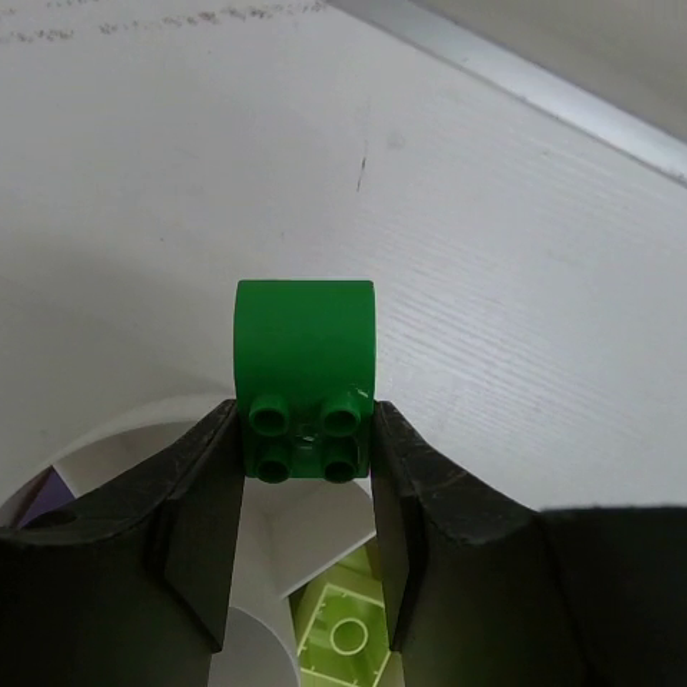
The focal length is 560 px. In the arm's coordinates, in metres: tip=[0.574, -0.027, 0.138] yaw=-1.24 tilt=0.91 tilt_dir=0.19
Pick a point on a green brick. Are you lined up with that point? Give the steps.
Green brick: pixel (305, 365)
Where the gripper would land if lowered vertically: (305, 412)
Gap right in the image ≈ -0.003 m
Gap up in the image ≈ 0.014 m
Image right, in the arm's axes = (cos(yaw), sin(yaw)) = (cos(-1.24), sin(-1.24)) = (0.325, -0.946)
Image up, in the arm's axes = (-sin(yaw), cos(yaw)) = (0.946, 0.325)
Move = gap right × image right + gap up × image up = -0.003 × (0.325, -0.946) + 0.014 × (0.946, 0.325) = (0.012, 0.007) m
New position = tip + move = (0.574, -0.027) + (0.012, 0.007) = (0.586, -0.020) m
Length of the move = √(0.012² + 0.007²) = 0.014 m
Lined up (within 0.02 m)? 0.014 < 0.02, so yes
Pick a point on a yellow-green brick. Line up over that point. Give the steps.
Yellow-green brick: pixel (345, 630)
Where the gripper would land if lowered vertically: (305, 412)
Gap right in the image ≈ 0.018 m
Gap up in the image ≈ -0.079 m
Image right, in the arm's axes = (cos(yaw), sin(yaw)) = (cos(-1.24), sin(-1.24)) = (0.325, -0.946)
Image up, in the arm's axes = (-sin(yaw), cos(yaw)) = (0.946, 0.325)
Move = gap right × image right + gap up × image up = 0.018 × (0.325, -0.946) + (-0.079) × (0.946, 0.325) = (-0.069, -0.043) m
New position = tip + move = (0.574, -0.027) + (-0.069, -0.043) = (0.505, -0.070) m
Length of the move = √((-0.069)² + (-0.043)²) = 0.081 m
Lined up already (within 0.02 m)? 0.081 ≥ 0.02, so no
